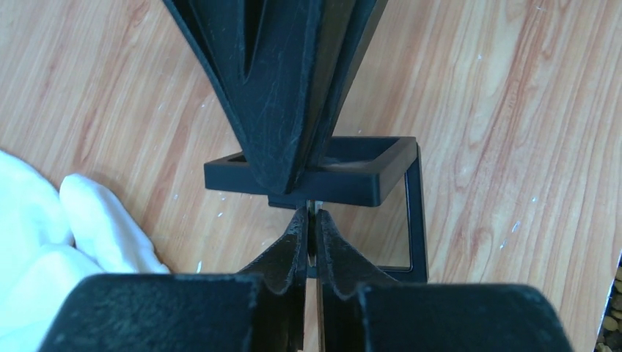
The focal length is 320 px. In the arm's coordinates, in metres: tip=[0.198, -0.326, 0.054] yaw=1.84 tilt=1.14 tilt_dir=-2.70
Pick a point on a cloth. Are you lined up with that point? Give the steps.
Cloth: at (72, 236)
Where the gripper would land if it went straight down: (313, 216)
Error right in the picture: about -0.209 m
Error up in the picture: about -0.008 m
Picture right, in the arm's axes = (cos(yaw), sin(yaw)) = (cos(1.84), sin(1.84)) = (-0.266, 0.964)
Picture up, in the arm's axes = (-sin(yaw), cos(yaw)) = (-0.964, -0.266)
Move = error right * picture right + error up * picture up = -0.209 * (-0.266, 0.964) + (-0.008) * (-0.964, -0.266) = (0.063, -0.199) m
Goal = tip + move = (0.198, -0.326) + (0.063, -0.199) = (0.261, -0.525) m
Length of the move = sqrt(0.063^2 + (-0.199)^2) = 0.209 m
Lined up (within 0.02 m)? 0.209 >= 0.02, so no
